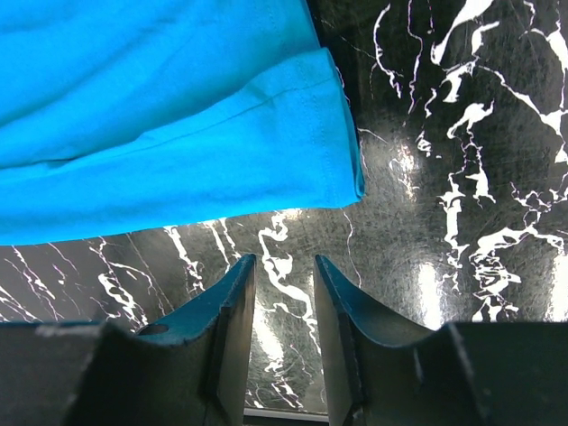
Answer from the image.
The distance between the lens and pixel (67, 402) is 3.0 cm.
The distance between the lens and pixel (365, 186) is 20.4 cm.
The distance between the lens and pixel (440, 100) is 16.9 cm.
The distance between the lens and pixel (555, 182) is 17.6 cm.
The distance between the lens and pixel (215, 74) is 18.5 cm.
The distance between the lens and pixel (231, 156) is 20.7 cm.
